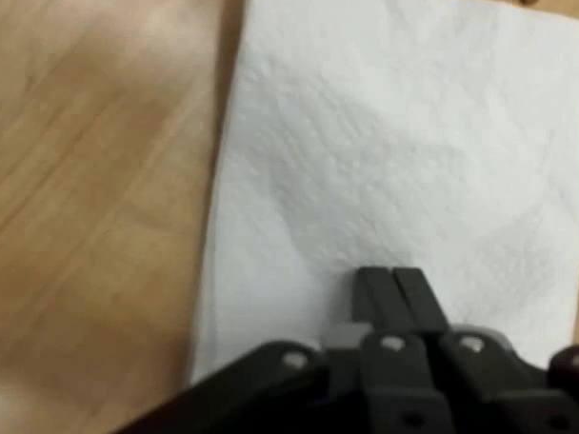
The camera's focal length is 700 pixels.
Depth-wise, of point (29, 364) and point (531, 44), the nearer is point (29, 364).
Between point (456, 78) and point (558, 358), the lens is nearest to point (558, 358).
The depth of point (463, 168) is 170 mm.
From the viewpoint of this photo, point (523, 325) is 178 mm away.
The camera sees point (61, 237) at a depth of 154 mm.
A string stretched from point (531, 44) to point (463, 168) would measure 38 mm.
